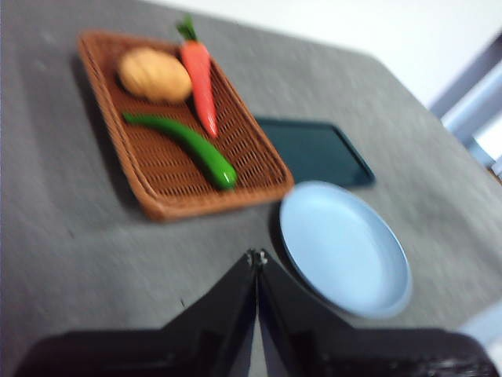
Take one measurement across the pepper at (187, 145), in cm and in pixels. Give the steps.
Physical size ≈ 14.0 cm
Edges: (145, 114), (236, 182)
Apparent size = √((236 - 145)² + (182 - 114)²) = 114 px
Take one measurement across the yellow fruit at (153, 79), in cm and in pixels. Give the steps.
Physical size ≈ 6.8 cm
Edges: (148, 100), (161, 50)
Apparent size = √((161 - 148)² + (100 - 50)²) = 52 px
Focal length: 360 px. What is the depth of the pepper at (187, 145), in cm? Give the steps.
Distance = focal length · physical size / apparent size = 360 · 14.0 / 114 = 44.2 cm
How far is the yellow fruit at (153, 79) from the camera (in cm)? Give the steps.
Distance = focal length · physical size / apparent size = 360 · 6.8 / 52 = 47.1 cm
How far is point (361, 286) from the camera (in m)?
0.457
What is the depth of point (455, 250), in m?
0.620
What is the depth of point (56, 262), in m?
0.308
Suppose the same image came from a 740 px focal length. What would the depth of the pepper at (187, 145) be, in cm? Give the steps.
Distance = focal length · physical size / apparent size = 740 · 14.0 / 114 = 90.9 cm
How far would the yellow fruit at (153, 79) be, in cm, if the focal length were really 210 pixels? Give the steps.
Distance = focal length · physical size / apparent size = 210 · 6.8 / 52 = 27.5 cm
